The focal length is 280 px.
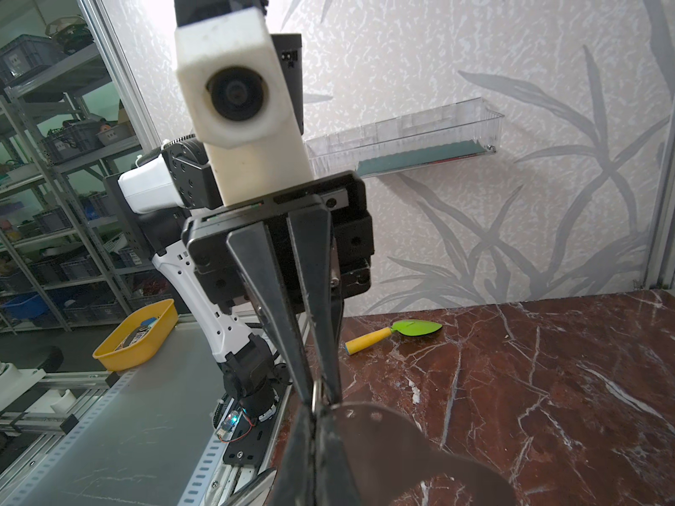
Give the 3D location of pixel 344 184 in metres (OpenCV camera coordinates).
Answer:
(0.003, -0.036, 0.163)

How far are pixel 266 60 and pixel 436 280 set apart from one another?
0.708 metres

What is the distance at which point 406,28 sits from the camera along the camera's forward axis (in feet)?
1.758

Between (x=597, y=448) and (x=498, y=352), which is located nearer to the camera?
(x=597, y=448)

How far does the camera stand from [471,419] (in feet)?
1.488

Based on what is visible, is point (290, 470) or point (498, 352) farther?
point (498, 352)

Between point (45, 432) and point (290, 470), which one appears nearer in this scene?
point (290, 470)

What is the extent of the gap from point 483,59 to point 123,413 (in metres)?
1.000

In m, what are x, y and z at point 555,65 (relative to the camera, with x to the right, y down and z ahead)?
(0.376, -0.306, 0.538)

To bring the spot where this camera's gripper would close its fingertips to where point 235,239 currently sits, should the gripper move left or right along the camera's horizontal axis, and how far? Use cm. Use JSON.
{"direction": "left", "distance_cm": 3.8}

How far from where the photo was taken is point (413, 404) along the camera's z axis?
493mm

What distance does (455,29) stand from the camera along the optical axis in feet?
1.742

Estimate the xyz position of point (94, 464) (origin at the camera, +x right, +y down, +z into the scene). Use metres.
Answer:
(-0.466, 0.381, 0.500)

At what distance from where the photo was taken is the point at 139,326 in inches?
33.74

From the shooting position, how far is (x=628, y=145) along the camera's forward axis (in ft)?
1.876

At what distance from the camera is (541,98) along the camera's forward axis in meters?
0.560

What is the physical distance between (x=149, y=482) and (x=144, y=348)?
36.1 cm

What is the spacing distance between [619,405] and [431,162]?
42.2cm

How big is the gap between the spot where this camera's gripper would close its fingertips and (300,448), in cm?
2.2

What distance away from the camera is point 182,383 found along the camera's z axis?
64.7cm

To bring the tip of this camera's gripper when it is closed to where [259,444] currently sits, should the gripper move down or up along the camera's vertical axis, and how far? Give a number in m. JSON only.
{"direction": "down", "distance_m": 0.252}

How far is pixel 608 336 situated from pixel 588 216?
0.746 ft

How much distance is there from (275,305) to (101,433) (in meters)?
0.745

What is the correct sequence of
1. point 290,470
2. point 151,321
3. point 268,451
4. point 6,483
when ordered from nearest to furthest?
point 290,470, point 268,451, point 6,483, point 151,321

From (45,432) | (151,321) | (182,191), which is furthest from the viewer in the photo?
(151,321)

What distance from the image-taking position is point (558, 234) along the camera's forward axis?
65.3cm

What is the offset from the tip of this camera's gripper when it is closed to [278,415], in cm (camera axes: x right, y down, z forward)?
(-10.1, 23.1, 42.3)
